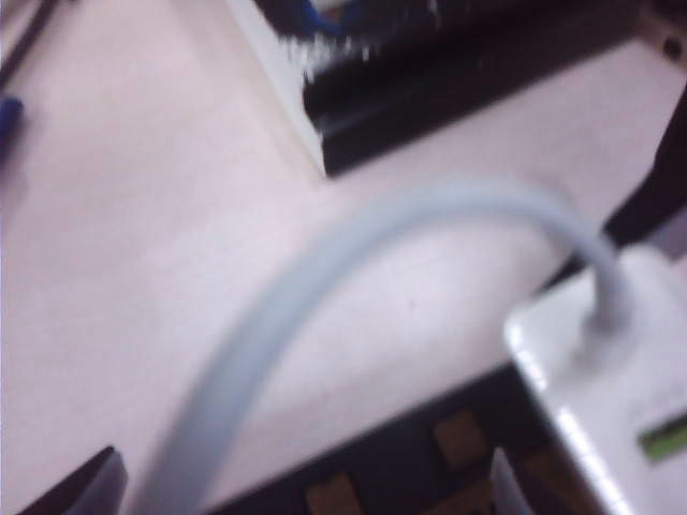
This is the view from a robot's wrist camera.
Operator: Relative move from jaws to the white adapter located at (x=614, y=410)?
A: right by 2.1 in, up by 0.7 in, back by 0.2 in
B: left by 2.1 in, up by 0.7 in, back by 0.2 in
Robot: A
